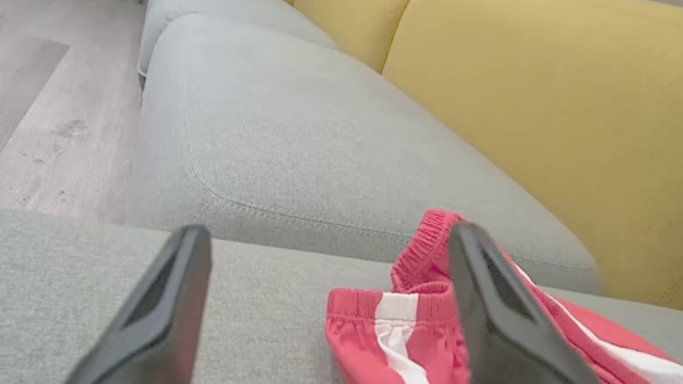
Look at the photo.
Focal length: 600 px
Q1. What's the range from the camera to the yellow backrest near 646,131 in cm? Spell it out.
A1. Eighty-two centimetres

Q2. What's the range from the camera to the spot at pixel 602,342 in cm? Spell it out.
A2. Thirty-three centimetres

Q3. What's the range from the camera to the spot at pixel 89,187 in cm? Spell it out.
A3. One hundred nineteen centimetres

Q4. What's the range from the camera to the spot at pixel 167,175 in cm? Spell it out.
A4. Sixty-four centimetres

Q5. What's the range from the camera to the spot at pixel 122,78 in cm? Spell it out.
A5. One hundred ninety-five centimetres

